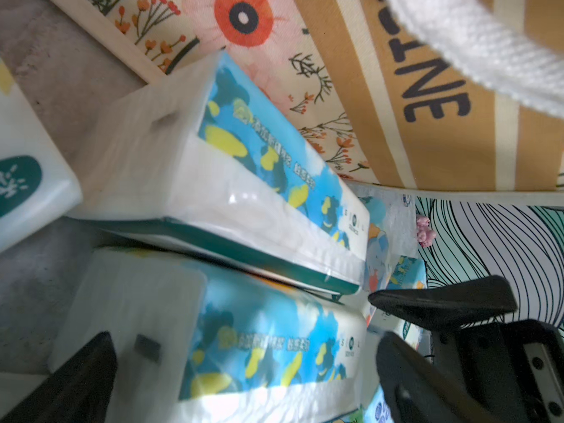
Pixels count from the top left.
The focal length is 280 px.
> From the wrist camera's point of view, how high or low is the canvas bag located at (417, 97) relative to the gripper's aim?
5.7 cm up
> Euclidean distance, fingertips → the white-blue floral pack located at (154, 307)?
3.3 cm
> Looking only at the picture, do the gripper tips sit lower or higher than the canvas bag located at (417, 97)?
lower
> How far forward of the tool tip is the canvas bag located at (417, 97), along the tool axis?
8.8 cm
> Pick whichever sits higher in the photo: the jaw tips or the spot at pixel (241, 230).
the spot at pixel (241, 230)
